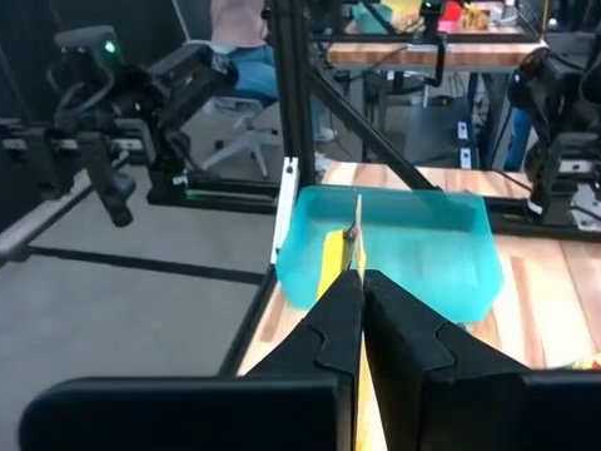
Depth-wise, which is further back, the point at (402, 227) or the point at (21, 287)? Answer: the point at (21, 287)
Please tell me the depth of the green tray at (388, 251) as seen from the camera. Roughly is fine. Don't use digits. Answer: fifty-seven centimetres
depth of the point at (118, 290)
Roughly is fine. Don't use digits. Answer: one hundred eighty centimetres
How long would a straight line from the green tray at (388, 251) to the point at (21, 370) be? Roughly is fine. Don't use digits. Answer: one hundred fifty-three centimetres
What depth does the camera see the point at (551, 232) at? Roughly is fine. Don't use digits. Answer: fifty-five centimetres
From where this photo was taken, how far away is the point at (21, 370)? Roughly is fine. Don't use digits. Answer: one hundred fifty-one centimetres
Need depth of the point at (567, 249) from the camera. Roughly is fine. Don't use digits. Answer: fifty-four centimetres
